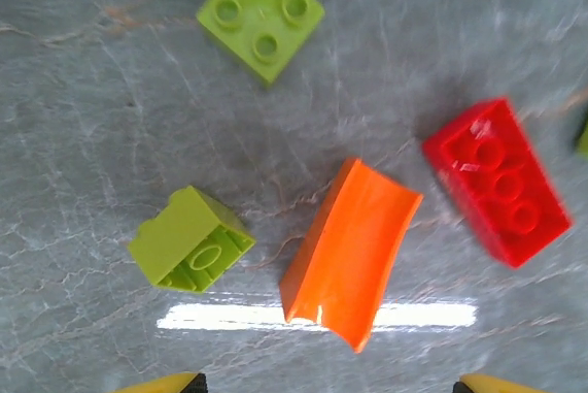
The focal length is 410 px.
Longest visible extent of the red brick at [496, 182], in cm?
That's around 6.5 centimetres.
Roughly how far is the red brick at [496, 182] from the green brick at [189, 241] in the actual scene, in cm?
My estimate is 12.0 centimetres.
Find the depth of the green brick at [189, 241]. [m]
It's about 0.133 metres away.
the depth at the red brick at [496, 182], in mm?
Roughly 163 millimetres.
